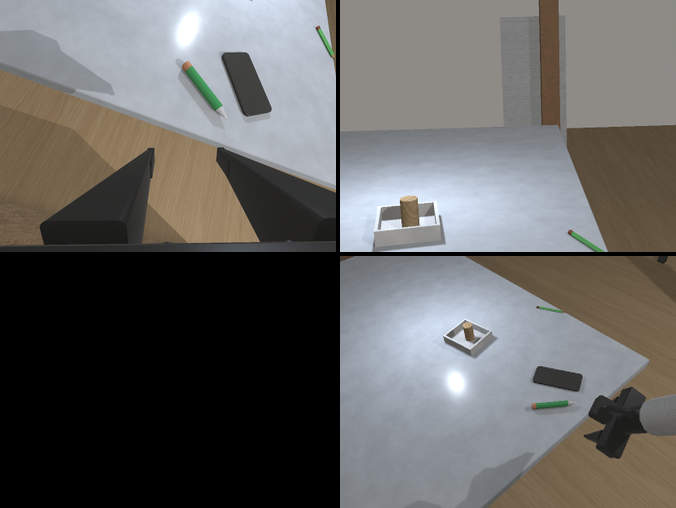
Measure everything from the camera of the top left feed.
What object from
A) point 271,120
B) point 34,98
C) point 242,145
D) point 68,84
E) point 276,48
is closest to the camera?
point 68,84

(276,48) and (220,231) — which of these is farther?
(220,231)

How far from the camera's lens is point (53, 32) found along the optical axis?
0.882 ft

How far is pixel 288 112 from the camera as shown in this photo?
1.161 ft

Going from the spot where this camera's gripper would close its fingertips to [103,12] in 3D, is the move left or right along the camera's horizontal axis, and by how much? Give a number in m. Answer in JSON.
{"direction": "left", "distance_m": 0.143}

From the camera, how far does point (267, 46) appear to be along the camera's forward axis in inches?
15.92

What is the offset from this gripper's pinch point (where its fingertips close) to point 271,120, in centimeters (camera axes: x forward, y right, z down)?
(19.3, 20.6, -3.8)

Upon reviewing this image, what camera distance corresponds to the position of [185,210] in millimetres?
881

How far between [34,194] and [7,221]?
20.1 centimetres

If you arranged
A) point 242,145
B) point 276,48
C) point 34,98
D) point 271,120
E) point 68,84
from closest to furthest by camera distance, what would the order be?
point 68,84 < point 242,145 < point 271,120 < point 276,48 < point 34,98

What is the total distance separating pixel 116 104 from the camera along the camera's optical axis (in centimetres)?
25.9

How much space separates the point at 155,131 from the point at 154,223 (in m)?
0.508

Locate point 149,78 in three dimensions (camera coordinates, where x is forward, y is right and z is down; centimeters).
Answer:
(29.0, -3.4, -8.8)

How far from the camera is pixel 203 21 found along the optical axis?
1.221 ft

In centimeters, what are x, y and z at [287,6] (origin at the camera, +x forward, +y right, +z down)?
(48.8, 37.4, -37.2)

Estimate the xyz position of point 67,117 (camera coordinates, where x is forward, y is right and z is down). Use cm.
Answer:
(86.9, -56.0, -4.5)

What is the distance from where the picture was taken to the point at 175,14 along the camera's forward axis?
0.356 meters

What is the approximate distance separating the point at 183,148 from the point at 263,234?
915 mm

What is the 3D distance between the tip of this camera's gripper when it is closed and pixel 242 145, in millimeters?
201

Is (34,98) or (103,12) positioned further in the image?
(34,98)

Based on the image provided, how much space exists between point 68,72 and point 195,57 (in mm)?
240

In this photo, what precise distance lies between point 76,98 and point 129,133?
1.219ft

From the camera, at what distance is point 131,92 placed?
0.272m

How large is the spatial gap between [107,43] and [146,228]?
0.857 meters

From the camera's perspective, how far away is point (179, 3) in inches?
14.53

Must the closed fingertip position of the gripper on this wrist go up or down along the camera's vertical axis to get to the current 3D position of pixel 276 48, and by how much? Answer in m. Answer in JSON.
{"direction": "up", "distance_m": 0.232}
